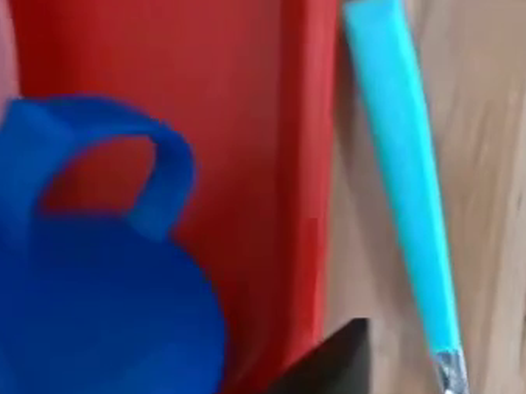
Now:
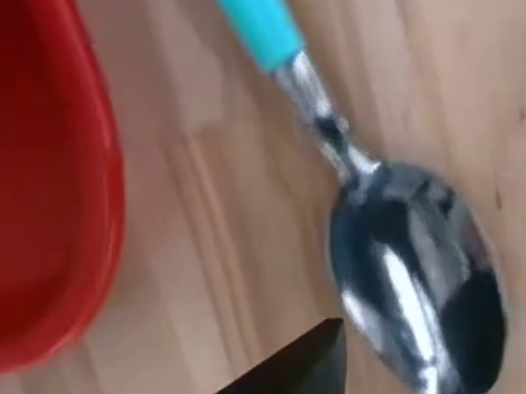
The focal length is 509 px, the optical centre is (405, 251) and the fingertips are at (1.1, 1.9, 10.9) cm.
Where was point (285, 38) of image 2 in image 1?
[451, 339]
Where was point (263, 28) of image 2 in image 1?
[437, 325]
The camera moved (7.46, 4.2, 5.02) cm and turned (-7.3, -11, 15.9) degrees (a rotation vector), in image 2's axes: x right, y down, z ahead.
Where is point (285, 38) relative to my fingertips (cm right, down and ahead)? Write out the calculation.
In image 1: (451, 339)
Lens distortion: small
Without the rotation = (451, 339) rotated by (7.3, 11, -15.9) degrees = (565, 246)
Disparity in x = 565 - 285 = 280 px
Pixels from centre = 565 - 405 = 160 px
Depth = (focal length × move right - pixels from centre × move ahead) / disparity = (509 × 7.46 - 160 × 5.02) / 280 = (3797.14 - 803.2) / 280 = 2993.94 / 280 = 10.7 cm
Right of the camera = (x - centre x) × depth / focal length = (285 - 405) × 10.7 / 509 = -2.5 cm
Down from the camera = (y - centre y) × depth / focal length = (38 - 251) × 10.7 / 509 = -4.5 cm
From the fingertips = (right, down, depth) - fingertips = (-2.5, -4.5, 10.7) - (1.1, 1.9, 10.9) = (-3.6, -6.4, -0.2) cm
If I closed now, would that point be between the fingertips? no
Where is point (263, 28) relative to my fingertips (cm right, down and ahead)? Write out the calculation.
In image 1: (437, 325)
Lens distortion: small
Without the rotation = (437, 325) rotated by (7.3, 11, -15.9) degrees = (546, 236)
Disparity in x = 546 - 263 = 283 px
Pixels from centre = 546 - 405 = 141 px
Depth = (focal length × move right - pixels from centre × move ahead) / disparity = (509 × 7.46 - 141 × 5.02) / 283 = (3797.14 - 707.82) / 283 = 3089.32 / 283 = 10.9 cm
Right of the camera = (x - centre x) × depth / focal length = (263 - 405) × 10.9 / 509 = -3.0 cm
Down from the camera = (y - centre y) × depth / focal length = (28 - 251) × 10.9 / 509 = -4.8 cm
From the fingertips = (right, down, depth) - fingertips = (-3.0, -4.8, 10.9) - (1.1, 1.9, 10.9) = (-4.1, -6.7, 0.0) cm
If I closed now, would that point be between the fingertips? no
